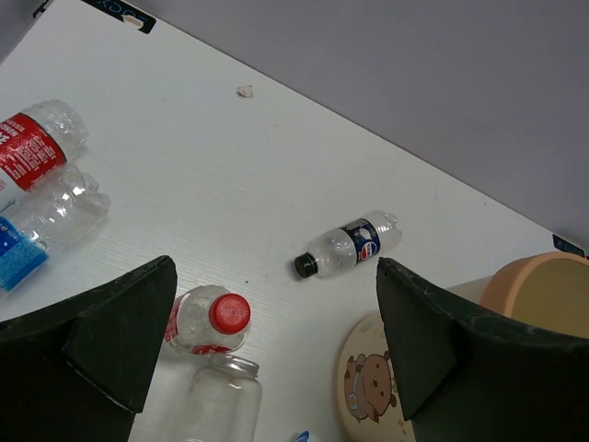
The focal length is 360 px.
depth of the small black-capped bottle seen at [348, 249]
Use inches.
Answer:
18.3 inches.
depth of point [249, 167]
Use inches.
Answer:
19.8 inches.
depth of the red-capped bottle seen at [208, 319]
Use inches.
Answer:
11.0 inches.
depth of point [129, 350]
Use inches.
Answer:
4.2 inches.
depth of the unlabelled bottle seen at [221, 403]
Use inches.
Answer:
13.3 inches.
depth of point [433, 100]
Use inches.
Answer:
21.6 inches.
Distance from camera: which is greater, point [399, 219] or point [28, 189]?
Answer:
Point [399, 219].
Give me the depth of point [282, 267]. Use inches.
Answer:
18.6 inches.
